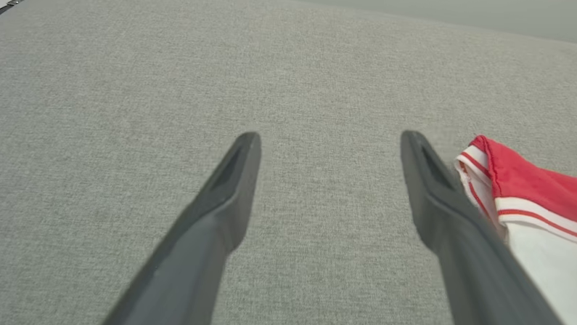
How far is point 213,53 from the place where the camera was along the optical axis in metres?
0.331

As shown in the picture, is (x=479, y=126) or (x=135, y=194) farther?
(x=479, y=126)

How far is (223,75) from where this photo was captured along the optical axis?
1.022ft

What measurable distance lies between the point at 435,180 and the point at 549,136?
0.960 ft

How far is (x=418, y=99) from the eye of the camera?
0.315 m

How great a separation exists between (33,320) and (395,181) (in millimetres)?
224

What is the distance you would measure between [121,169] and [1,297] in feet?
0.294

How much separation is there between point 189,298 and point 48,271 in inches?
7.10

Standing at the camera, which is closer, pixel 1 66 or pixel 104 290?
pixel 104 290

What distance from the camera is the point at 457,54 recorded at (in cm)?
38.0

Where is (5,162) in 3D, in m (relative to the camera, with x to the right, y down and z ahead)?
(-0.185, 0.000, 0.241)

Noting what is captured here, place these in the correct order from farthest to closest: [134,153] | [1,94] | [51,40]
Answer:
[51,40] > [1,94] > [134,153]

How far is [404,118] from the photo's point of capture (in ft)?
0.972

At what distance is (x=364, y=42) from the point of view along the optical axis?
1.226 ft

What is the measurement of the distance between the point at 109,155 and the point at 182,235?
204mm

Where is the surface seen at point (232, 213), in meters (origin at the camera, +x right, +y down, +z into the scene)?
(-0.012, 0.011, 0.082)

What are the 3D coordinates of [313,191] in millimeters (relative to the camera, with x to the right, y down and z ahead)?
(18, 19, 245)

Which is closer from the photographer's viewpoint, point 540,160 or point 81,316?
point 81,316

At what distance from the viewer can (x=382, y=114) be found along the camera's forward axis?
0.297 metres

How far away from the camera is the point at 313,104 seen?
0.972 feet

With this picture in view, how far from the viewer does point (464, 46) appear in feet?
1.306

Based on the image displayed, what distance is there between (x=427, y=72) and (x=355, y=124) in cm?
12.2

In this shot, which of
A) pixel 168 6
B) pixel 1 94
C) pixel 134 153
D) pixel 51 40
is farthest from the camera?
pixel 168 6
